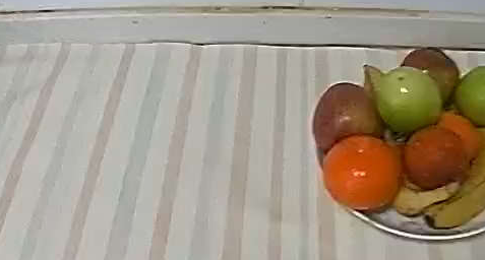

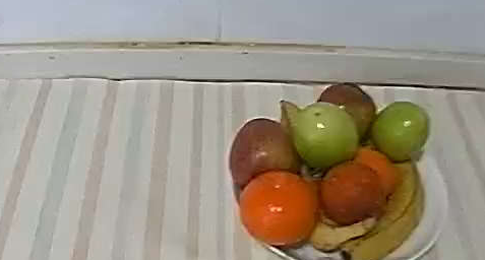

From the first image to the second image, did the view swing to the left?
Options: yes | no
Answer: no
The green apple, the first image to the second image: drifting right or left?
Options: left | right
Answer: left
